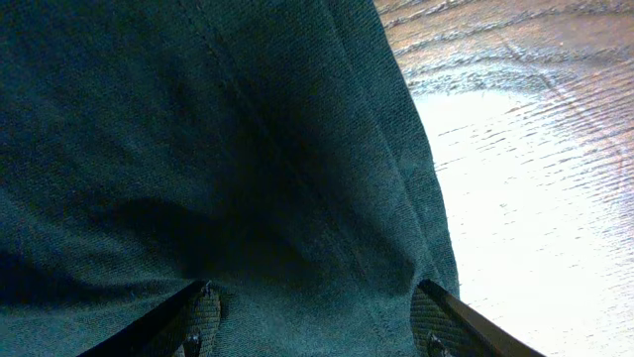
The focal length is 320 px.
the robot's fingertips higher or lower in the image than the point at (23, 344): higher
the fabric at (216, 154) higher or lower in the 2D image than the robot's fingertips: higher
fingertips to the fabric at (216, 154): 5.0 centimeters
